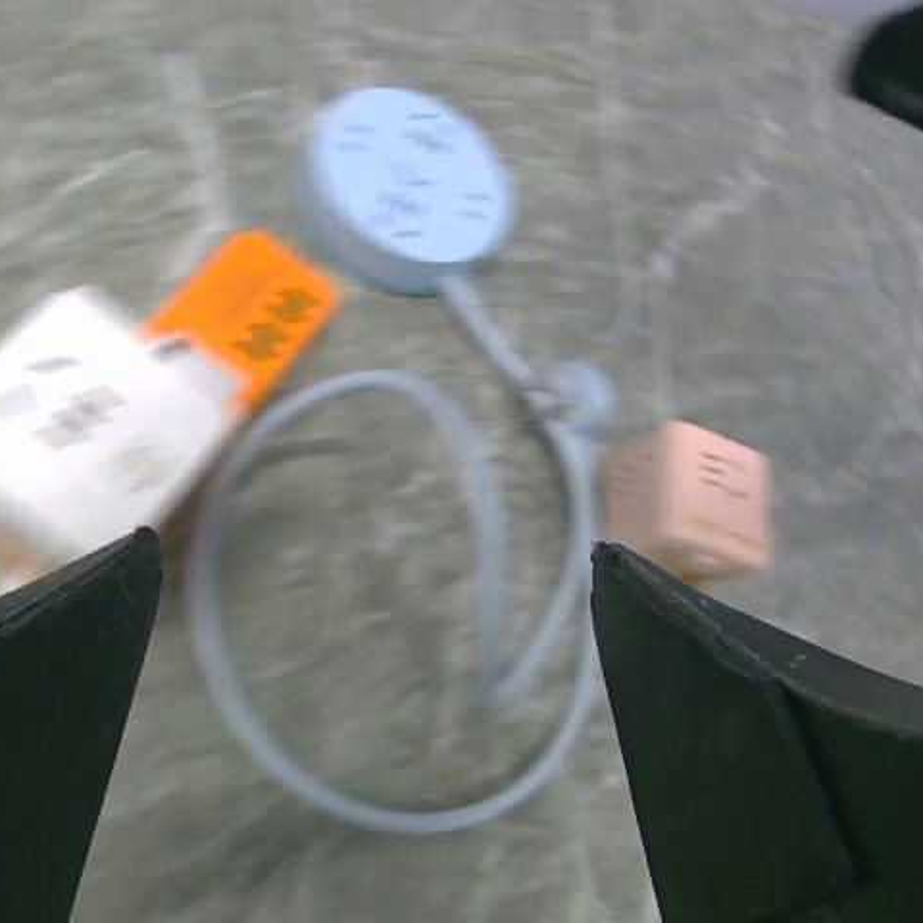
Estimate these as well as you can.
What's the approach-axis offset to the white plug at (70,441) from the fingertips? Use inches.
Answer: 1.8in
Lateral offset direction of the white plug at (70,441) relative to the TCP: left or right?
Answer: Left
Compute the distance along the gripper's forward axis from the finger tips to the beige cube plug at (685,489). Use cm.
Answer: 11.5cm
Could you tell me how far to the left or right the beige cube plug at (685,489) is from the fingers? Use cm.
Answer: Right by 12.4cm
